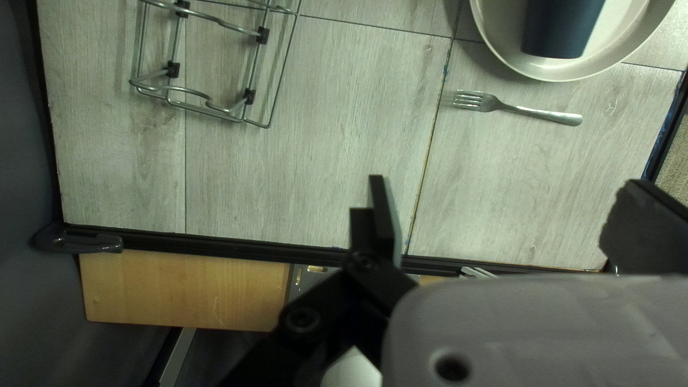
How far away does the point at (401, 215) sit from the point where this was shot? Reply in plain English.
Answer:
Looks like 537 millimeters.
How far away does the point at (505, 245) sit from the point where this was shot? Reply in plain English.
Answer:
563 millimeters.
Estimate how far the point at (505, 245) lies from the point at (401, 215) in the physical scene. Reply in plain English.
Answer:
It comes to 164 millimeters.
Calculate the distance from the point at (264, 260) to the point at (144, 146). Reply in plain English.
Answer:
About 214 millimeters.
Tell me the depth offset from the point at (282, 330) to the point at (426, 253). Reply in plain English.
Answer:
467 millimeters behind.
